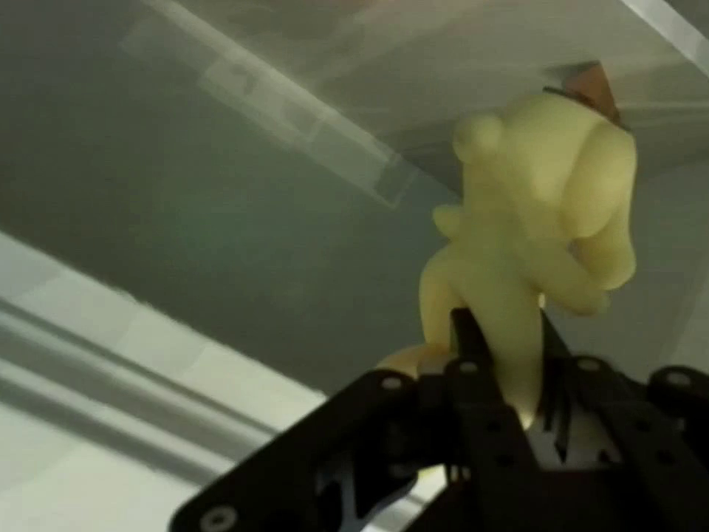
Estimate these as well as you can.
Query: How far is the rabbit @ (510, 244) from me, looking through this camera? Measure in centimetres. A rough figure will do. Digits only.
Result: 14
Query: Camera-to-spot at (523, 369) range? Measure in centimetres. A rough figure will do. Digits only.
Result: 14
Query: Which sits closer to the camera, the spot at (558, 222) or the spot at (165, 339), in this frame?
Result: spot at (558, 222)
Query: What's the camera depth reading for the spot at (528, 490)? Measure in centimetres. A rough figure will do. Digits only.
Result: 8
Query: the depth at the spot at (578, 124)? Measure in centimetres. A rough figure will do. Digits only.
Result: 13
